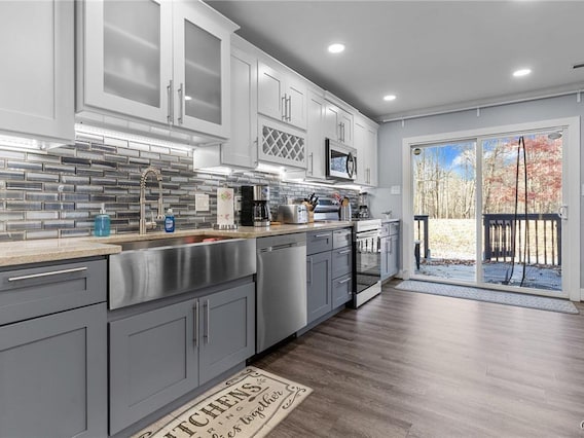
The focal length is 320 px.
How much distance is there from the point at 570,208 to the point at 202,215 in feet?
13.9

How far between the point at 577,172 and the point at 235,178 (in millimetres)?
3939

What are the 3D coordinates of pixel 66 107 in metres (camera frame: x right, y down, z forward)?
(-1.08, -0.53, 1.53)

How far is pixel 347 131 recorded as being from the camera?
421 centimetres

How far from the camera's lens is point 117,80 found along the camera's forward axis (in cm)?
167

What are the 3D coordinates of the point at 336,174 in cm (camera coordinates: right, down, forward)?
(53, -53, 384)

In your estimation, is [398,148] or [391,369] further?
[398,148]

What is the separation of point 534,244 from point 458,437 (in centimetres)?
376

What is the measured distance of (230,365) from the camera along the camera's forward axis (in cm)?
200

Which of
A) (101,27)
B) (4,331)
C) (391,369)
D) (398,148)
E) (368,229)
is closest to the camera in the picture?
(4,331)

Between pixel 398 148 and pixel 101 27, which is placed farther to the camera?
pixel 398 148

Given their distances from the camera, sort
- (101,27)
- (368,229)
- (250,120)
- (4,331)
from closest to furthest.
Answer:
(4,331), (101,27), (250,120), (368,229)

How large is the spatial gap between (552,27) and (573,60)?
87 cm

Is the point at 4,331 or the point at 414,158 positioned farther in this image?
the point at 414,158

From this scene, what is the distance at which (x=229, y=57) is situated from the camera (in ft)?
7.59

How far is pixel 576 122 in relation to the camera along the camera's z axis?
386 cm

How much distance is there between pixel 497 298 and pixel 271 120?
336cm

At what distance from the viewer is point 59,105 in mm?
1510

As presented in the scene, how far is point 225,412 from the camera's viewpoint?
1.69m

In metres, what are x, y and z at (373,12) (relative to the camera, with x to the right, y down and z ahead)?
(0.61, -1.54, 2.43)

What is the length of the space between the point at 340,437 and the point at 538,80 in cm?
426

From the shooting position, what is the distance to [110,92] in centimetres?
164

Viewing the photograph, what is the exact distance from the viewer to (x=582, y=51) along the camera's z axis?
3.08m
